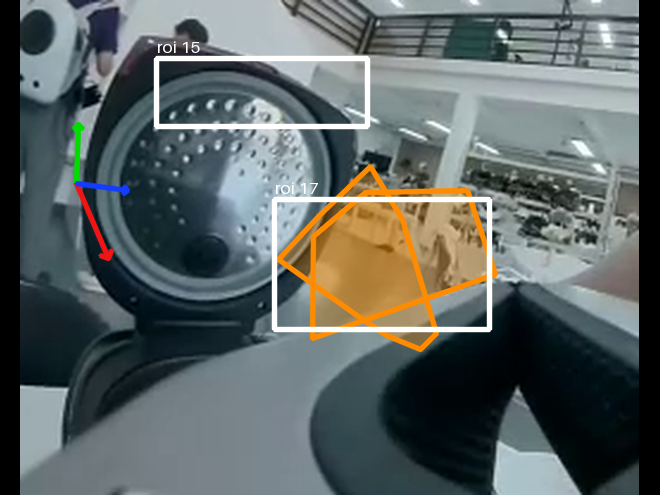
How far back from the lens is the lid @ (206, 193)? Roughly 40.3 cm.
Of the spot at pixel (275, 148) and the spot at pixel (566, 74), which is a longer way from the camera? The spot at pixel (566, 74), by depth.
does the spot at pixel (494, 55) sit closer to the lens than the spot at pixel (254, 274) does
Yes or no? No
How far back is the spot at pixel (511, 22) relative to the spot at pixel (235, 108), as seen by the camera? That's about 364.9 cm.
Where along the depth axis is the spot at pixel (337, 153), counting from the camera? Looks like 43.0 cm.
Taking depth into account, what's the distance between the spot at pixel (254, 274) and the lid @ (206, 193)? About 10.8 cm.
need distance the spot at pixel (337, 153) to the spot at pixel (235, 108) They're about 12.5 cm apart.
